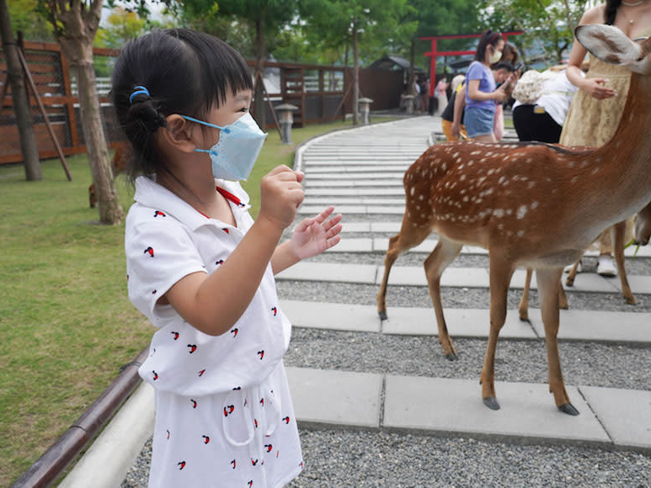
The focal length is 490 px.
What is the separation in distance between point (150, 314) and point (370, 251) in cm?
411

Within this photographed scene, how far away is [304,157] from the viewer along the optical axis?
10.3 m

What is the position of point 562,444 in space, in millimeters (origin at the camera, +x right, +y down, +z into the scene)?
(1080, 916, 2200)

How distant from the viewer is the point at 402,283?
422cm

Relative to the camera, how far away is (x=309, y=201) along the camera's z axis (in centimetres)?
721

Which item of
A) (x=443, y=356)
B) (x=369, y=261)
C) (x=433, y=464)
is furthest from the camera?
(x=369, y=261)

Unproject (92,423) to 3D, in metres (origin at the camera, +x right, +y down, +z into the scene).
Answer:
(-0.95, 0.73, 2.02)

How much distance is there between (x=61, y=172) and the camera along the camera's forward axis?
9863mm

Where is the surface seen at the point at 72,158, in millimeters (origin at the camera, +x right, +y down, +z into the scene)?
(-6011, -2029, 11742)

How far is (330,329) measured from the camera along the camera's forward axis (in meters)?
3.37

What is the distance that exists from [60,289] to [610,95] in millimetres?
4090

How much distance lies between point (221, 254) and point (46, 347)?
2.33m

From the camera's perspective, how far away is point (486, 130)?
542 cm

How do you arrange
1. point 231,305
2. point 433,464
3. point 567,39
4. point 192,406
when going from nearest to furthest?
point 231,305
point 192,406
point 433,464
point 567,39

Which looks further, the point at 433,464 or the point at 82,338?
the point at 82,338

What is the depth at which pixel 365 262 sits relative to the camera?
486 centimetres

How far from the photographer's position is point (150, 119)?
1079 millimetres

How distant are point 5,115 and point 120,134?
1116 cm

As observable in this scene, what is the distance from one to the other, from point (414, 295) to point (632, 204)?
2210 mm

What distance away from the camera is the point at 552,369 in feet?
7.74

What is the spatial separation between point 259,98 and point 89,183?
810 cm

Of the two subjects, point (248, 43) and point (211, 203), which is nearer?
point (211, 203)

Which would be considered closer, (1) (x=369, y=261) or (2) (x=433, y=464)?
(2) (x=433, y=464)
